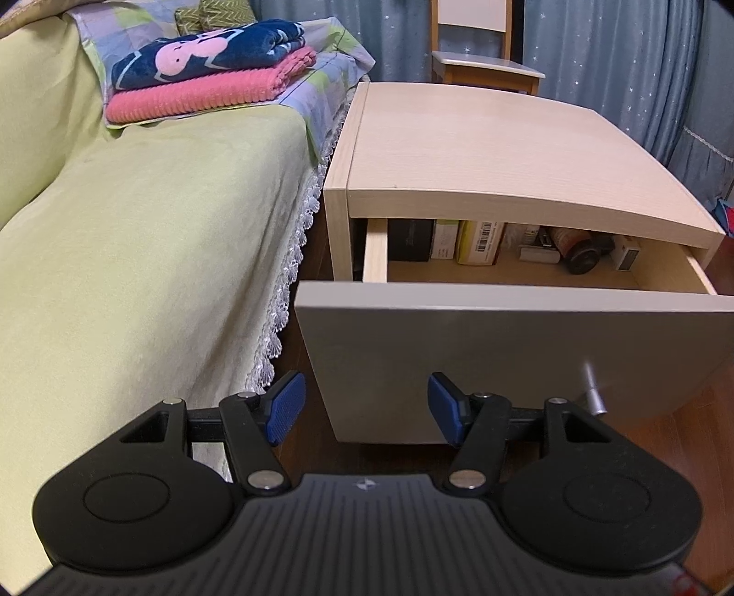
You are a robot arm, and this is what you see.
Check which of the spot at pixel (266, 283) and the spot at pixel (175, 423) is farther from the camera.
The spot at pixel (266, 283).

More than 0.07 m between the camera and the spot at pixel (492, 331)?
Yes.

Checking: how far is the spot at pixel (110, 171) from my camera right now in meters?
About 0.438 m.

